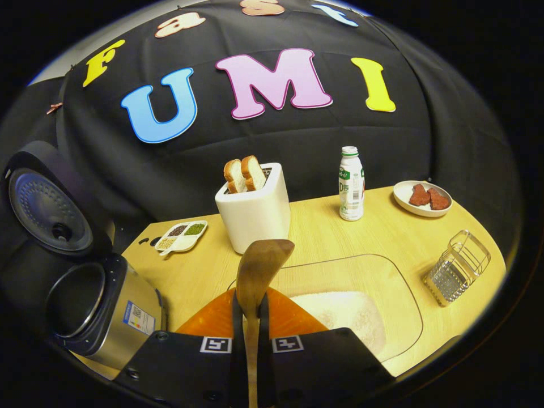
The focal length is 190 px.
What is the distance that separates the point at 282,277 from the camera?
31.5cm

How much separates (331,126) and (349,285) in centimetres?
57.0

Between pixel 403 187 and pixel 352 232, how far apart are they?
30.9 centimetres

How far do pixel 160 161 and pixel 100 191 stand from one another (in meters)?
0.32

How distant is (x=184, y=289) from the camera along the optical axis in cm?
30.2

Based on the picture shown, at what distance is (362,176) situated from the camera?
389mm

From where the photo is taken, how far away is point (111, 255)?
184 mm

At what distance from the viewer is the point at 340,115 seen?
557 mm

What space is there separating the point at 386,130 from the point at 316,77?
36.1 cm

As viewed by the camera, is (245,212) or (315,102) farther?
(315,102)

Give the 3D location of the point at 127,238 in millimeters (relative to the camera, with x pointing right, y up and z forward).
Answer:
(-653, -177, 623)

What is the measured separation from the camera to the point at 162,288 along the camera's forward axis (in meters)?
0.30

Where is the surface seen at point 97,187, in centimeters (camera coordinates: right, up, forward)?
(-69.9, 8.3, 47.8)

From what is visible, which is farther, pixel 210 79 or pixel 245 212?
pixel 210 79

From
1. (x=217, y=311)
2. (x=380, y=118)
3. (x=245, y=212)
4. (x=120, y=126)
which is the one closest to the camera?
(x=217, y=311)

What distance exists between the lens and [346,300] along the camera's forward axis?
0.699 ft

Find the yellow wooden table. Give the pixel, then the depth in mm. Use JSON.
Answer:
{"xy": [339, 238], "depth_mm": 395}

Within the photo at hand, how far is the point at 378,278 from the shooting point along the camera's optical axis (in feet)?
0.84
